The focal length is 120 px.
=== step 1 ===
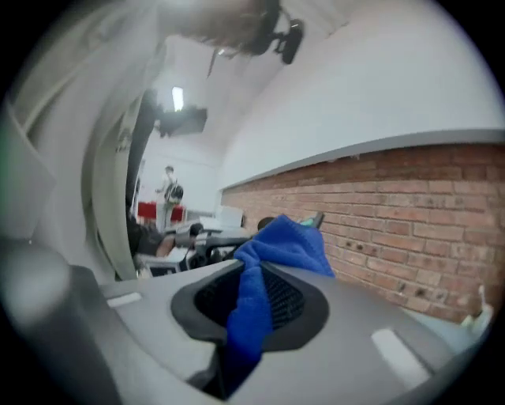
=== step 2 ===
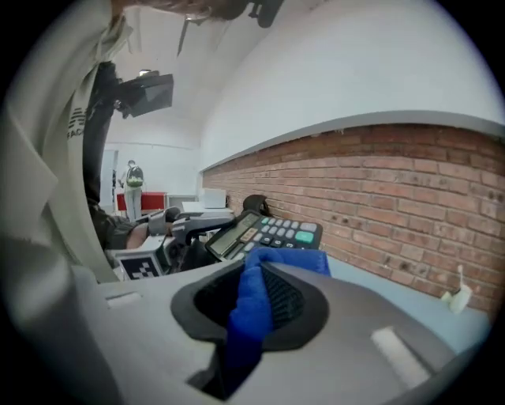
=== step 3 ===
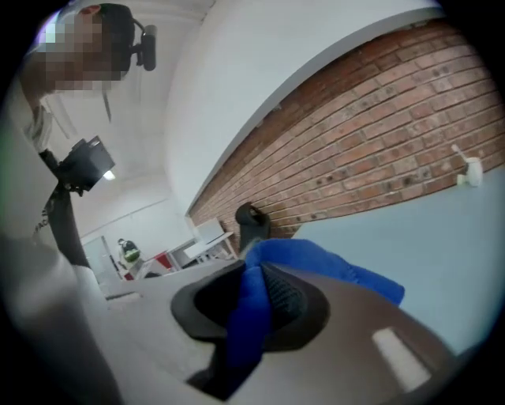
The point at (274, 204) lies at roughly 85.2cm from the camera.
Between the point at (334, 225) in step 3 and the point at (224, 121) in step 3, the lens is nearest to the point at (334, 225) in step 3.
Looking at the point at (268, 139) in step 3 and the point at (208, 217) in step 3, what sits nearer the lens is the point at (268, 139) in step 3.
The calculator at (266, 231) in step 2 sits 18.4cm from the camera.
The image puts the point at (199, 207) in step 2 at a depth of 159.6cm.
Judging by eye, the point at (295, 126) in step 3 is 54.5cm from the camera.
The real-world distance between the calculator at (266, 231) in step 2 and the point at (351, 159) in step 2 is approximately 60.9cm.
